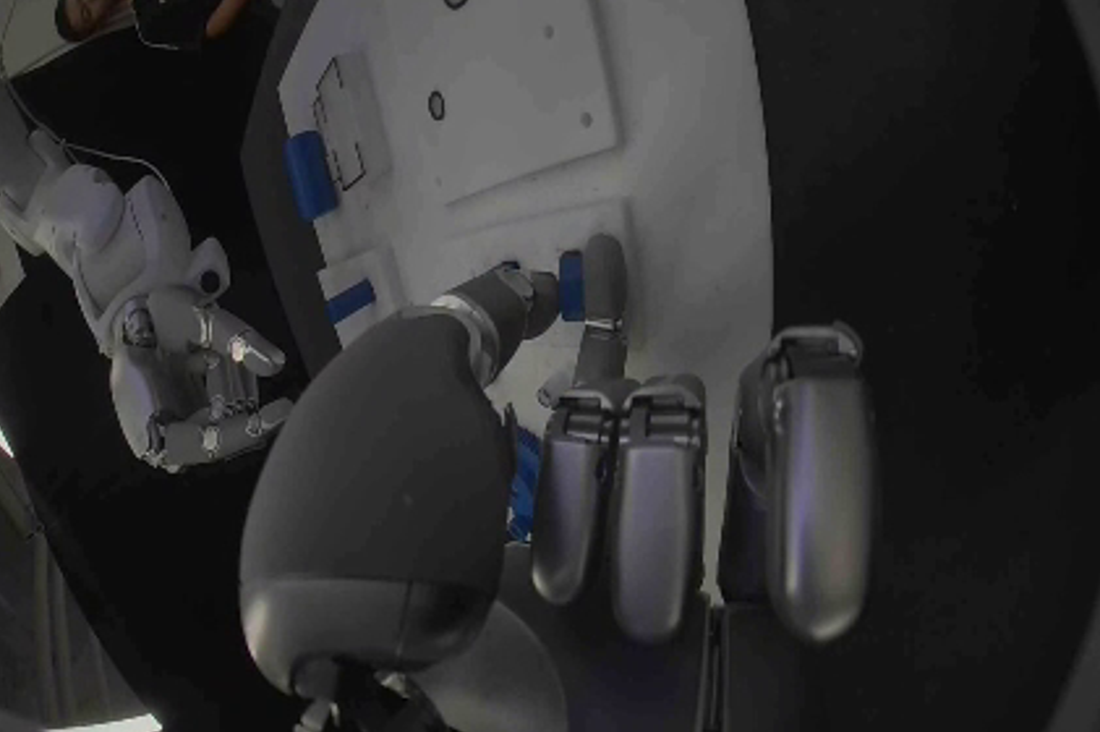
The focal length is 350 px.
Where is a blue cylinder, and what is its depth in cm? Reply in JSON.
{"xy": [307, 152], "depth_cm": 24.4}
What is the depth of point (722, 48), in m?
0.089
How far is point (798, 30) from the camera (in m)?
0.075
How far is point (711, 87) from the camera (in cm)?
9.6
